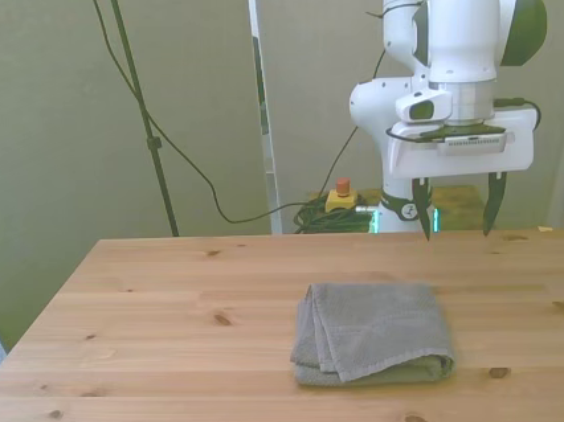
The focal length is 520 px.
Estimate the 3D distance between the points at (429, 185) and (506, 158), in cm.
10.8
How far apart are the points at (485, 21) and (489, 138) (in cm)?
14.7
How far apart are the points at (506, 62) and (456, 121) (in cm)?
14.5
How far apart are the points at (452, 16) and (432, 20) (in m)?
0.032
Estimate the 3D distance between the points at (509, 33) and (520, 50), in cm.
3.0
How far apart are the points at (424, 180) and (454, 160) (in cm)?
4.9
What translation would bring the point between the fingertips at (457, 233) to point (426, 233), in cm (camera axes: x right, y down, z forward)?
-4.8, 0.1, -1.2
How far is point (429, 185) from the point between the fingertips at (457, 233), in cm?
9.3
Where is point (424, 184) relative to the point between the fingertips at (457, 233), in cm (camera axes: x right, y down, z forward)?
-5.8, -6.5, -4.6
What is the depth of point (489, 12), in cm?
61.0
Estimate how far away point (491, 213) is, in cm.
75.4
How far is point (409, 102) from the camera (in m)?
0.688
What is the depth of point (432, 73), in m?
0.669
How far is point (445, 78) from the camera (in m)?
0.650
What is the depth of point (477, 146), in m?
0.702
